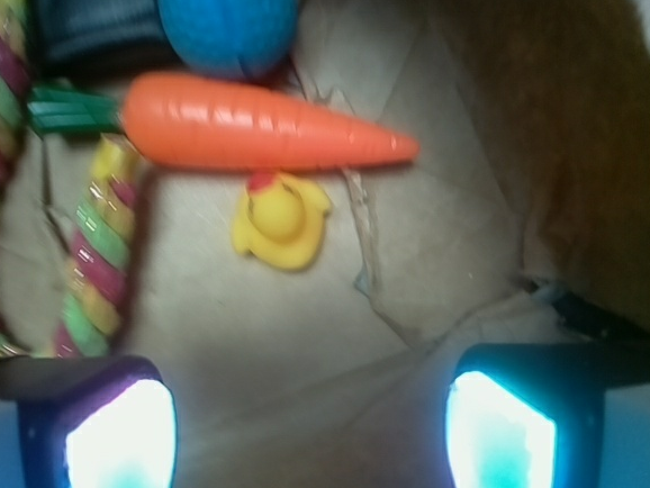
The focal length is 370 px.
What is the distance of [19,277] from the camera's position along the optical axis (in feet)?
0.40

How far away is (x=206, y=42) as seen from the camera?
0.305 ft

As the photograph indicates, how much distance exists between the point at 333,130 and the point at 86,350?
0.10 meters

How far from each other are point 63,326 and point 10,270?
41 millimetres

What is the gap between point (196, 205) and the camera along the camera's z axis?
130 millimetres

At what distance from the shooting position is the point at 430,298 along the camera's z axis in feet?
0.45

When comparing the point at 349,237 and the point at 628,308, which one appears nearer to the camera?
the point at 628,308

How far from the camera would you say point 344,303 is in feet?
0.44

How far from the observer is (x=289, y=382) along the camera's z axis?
13.2cm

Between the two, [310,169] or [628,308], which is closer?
[628,308]

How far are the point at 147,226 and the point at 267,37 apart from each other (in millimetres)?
75

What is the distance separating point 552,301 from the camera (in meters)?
0.12

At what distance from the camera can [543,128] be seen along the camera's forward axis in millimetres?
124

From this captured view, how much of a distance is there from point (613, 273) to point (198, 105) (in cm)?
12.7

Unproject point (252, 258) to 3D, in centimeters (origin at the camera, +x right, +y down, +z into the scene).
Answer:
(-2.6, 0.5, 13.1)

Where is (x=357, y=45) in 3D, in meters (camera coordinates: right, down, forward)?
(0.012, -0.071, 0.132)

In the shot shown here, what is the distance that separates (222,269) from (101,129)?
60mm

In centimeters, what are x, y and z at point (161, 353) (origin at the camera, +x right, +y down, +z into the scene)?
(-5.9, 3.9, 12.8)

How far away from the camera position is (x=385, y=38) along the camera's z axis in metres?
0.13

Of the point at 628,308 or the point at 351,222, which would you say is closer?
the point at 628,308

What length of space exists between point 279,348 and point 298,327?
1.0 cm
